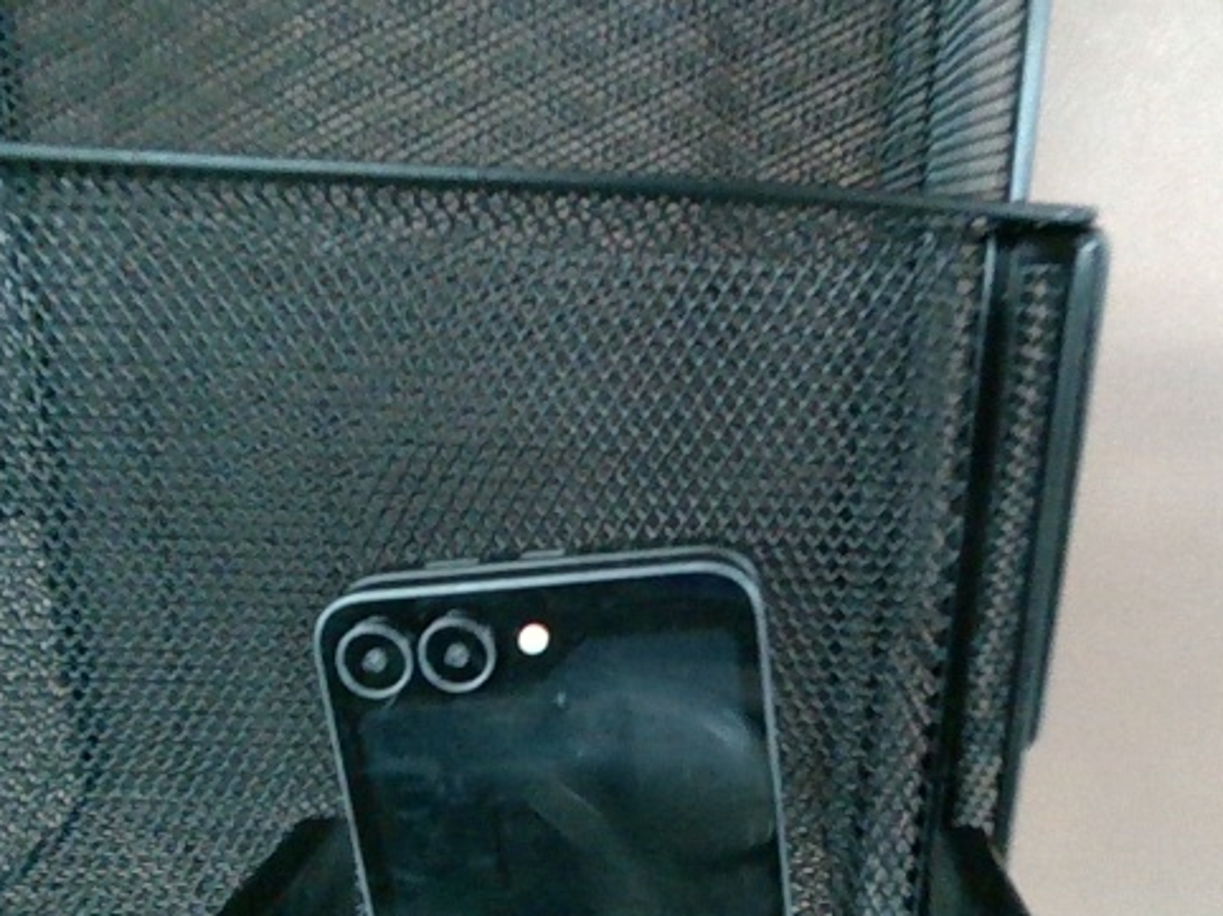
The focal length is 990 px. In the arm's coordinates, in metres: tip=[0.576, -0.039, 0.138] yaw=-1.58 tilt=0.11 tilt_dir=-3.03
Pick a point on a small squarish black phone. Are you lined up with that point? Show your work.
Small squarish black phone: pixel (562, 792)
Where the gripper would land: (652, 847)
Error right in the picture ≈ -0.015 m
Error up in the picture ≈ 0.010 m
Picture right, in the arm's axes = (cos(yaw), sin(yaw)) = (cos(-1.58), sin(-1.58)) = (-0.009, -1.000)
Picture up, in the arm's axes = (-sin(yaw), cos(yaw)) = (1.000, -0.009)
Move = error right · picture right + error up · picture up = -0.015 · (-0.009, -1.000) + 0.010 · (1.000, -0.009) = (0.010, 0.015) m
New position = tip + move = (0.576, -0.039) + (0.010, 0.015) = (0.586, -0.024) m
Distance to move = √(0.010² + 0.015²) = 0.018 m
Lined up (within 0.02 m)? 0.018 < 0.02, so yes
